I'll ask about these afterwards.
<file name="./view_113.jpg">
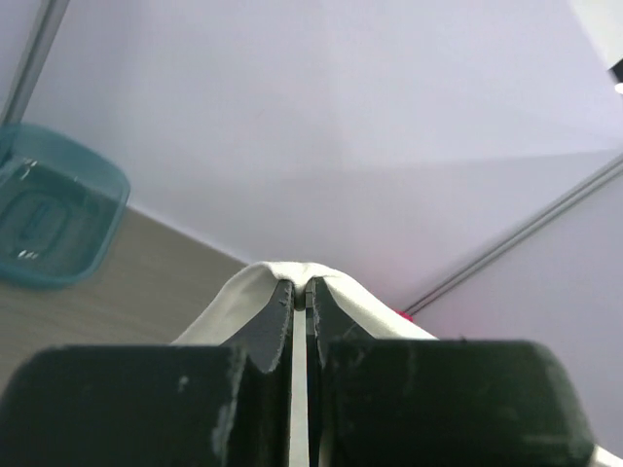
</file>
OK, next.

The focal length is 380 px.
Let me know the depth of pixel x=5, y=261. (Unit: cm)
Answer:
Its depth is about 64.1 centimeters.
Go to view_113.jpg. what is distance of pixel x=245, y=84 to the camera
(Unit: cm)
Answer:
The camera is 77.6 centimeters from pixel x=245, y=84.
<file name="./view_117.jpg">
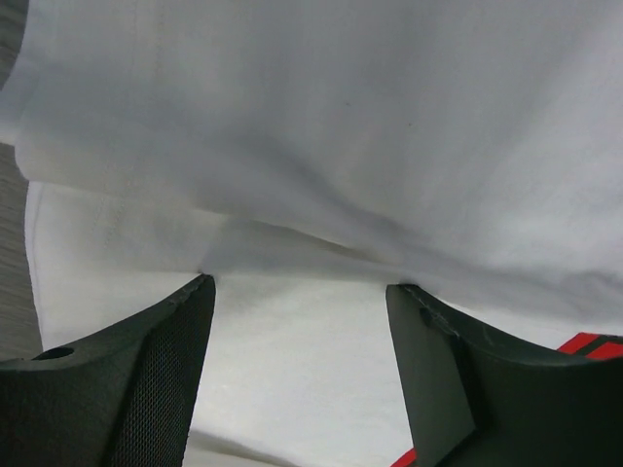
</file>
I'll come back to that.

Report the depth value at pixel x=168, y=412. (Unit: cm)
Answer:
Looks like 9.7 centimeters.
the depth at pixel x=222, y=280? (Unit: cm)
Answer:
Maybe 15.2 centimeters.
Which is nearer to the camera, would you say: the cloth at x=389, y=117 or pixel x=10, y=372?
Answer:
Pixel x=10, y=372 is the nearer one.
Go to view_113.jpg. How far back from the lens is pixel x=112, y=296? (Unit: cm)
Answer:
It's roughly 73.0 centimeters from the lens.
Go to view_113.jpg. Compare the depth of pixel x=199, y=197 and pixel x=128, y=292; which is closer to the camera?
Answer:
Looks like pixel x=128, y=292.
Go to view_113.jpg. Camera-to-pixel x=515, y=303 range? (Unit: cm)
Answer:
Somewhere near 104.1 centimeters.
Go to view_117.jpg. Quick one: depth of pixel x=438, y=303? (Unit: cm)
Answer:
Approximately 10.9 centimeters.
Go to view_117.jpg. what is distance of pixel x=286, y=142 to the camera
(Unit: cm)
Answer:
11.7 centimeters or so.
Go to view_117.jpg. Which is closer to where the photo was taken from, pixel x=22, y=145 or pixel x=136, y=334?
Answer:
Pixel x=136, y=334 is in front.
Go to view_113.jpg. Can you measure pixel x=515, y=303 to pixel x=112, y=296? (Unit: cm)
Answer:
It's about 99.4 centimeters.
